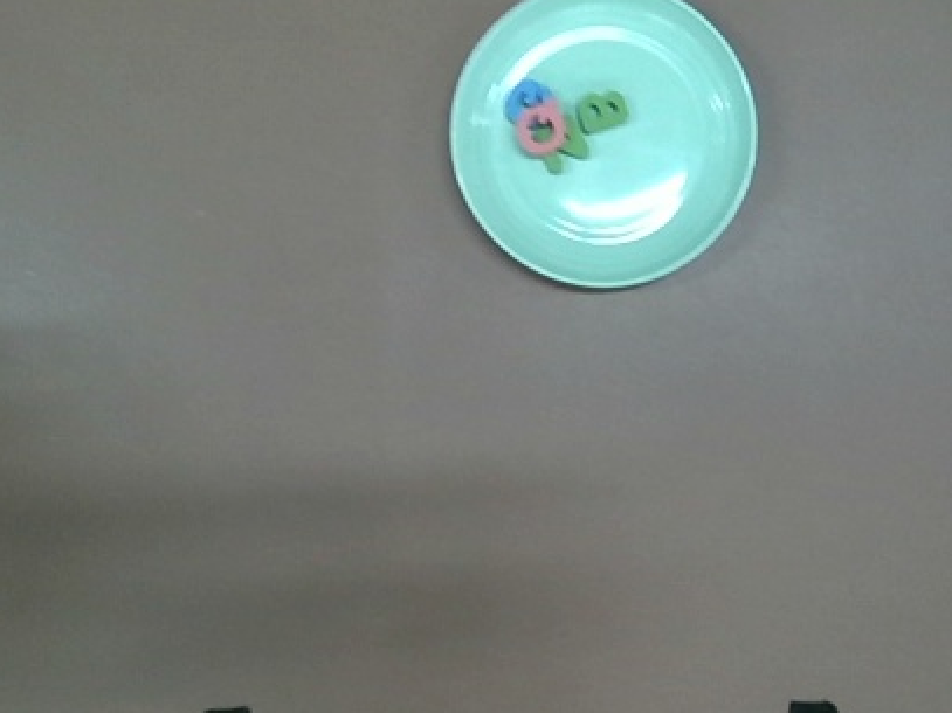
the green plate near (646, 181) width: 200 mm
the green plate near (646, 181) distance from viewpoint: 605 mm
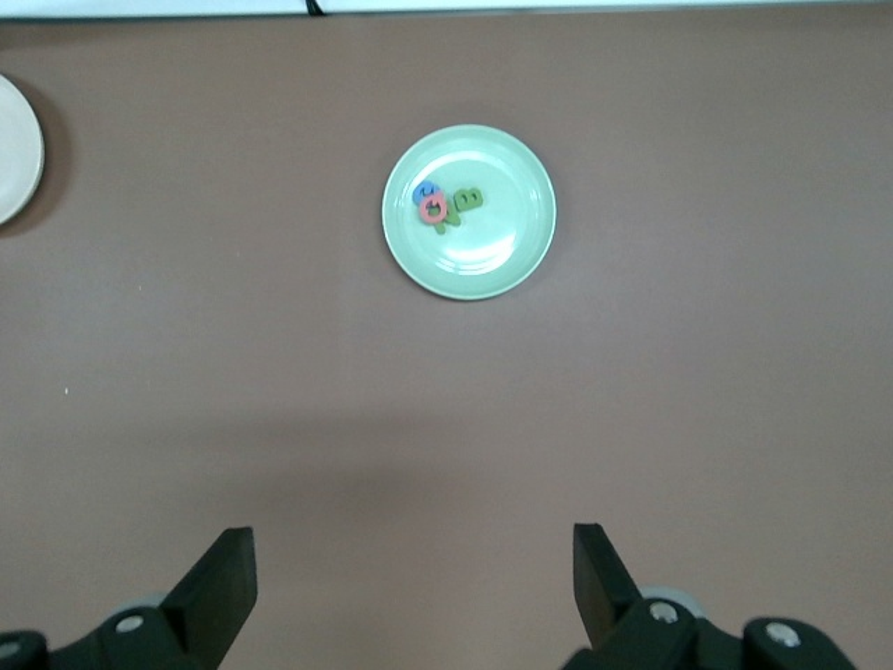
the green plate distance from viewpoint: 633 mm
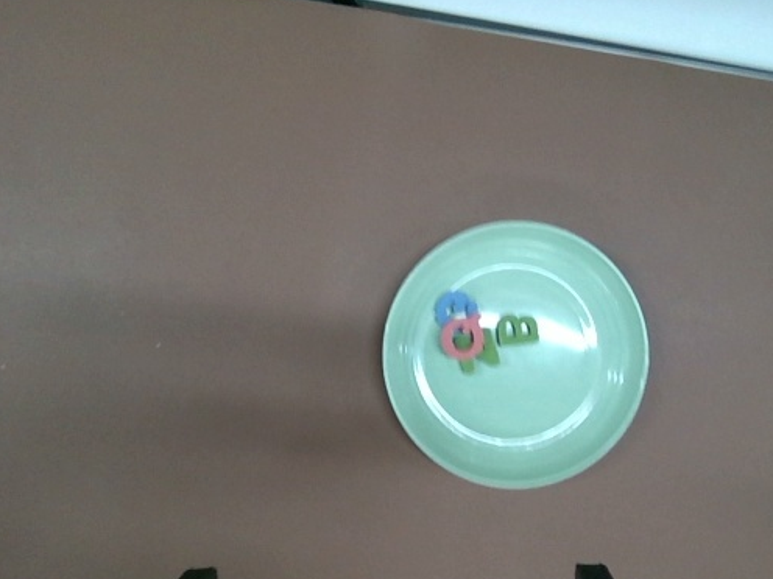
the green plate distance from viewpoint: 468 mm
